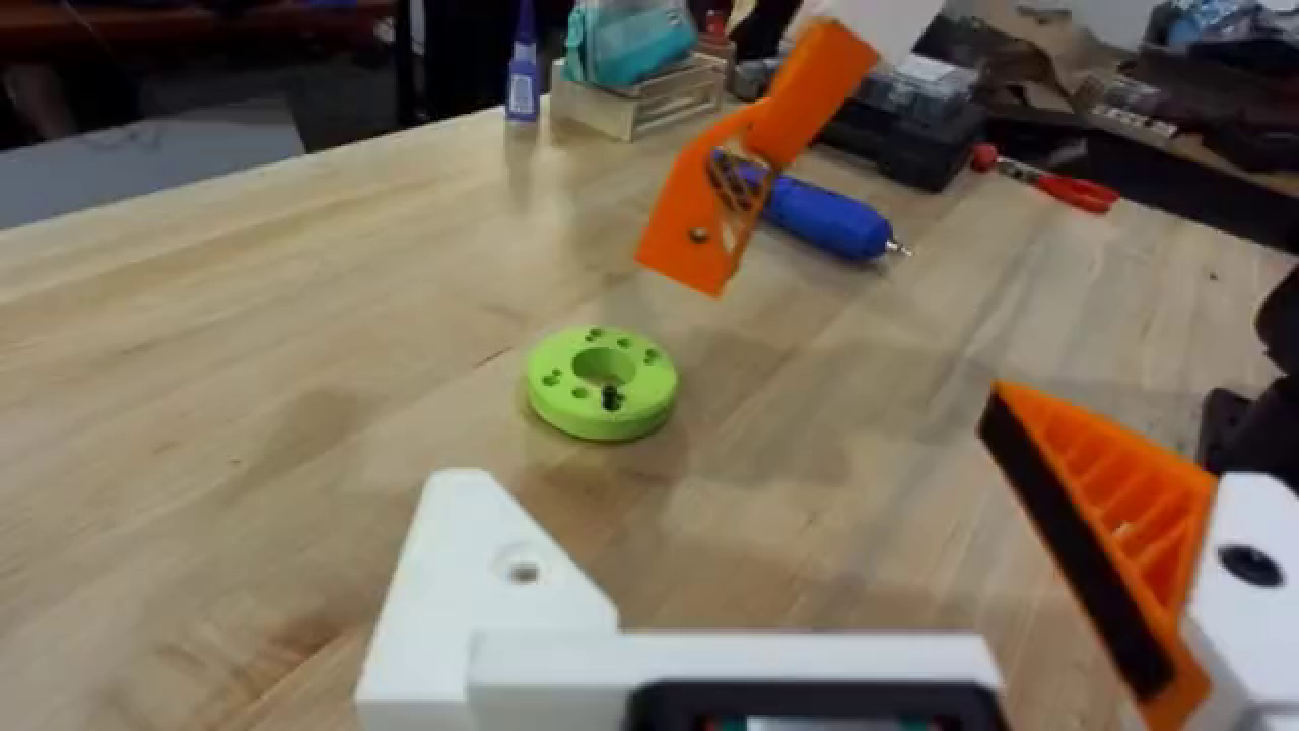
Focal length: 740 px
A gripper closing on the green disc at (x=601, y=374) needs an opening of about 85 mm.
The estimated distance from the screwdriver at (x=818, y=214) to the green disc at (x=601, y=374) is 275 mm.
